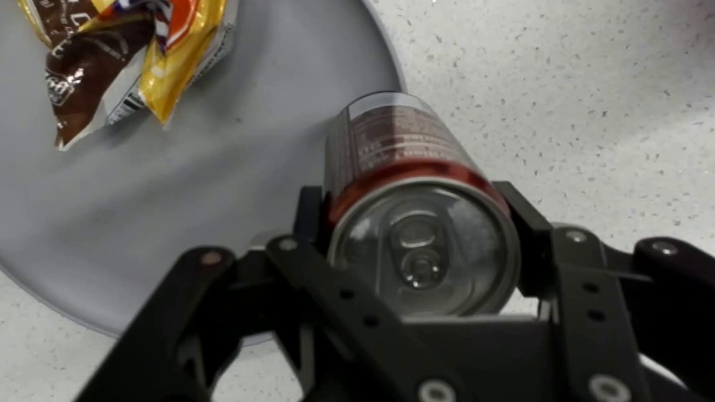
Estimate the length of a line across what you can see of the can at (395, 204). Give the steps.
Real size ≈ 5.1 cm
Edges: (328, 207), (504, 200)
Size in pixels = √((504 - 328)² + (207 - 200)²) = 176 px
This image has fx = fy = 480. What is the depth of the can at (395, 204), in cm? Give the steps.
Depth = focal length · real size / size in pixels = 480 · 5.1 / 176 = 13.9 cm
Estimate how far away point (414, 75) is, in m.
0.249
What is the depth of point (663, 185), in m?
0.260
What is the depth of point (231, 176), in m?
0.273
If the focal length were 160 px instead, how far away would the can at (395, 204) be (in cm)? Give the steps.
Depth = focal length · real size / size in pixels = 160 · 5.1 / 176 = 4.6 cm
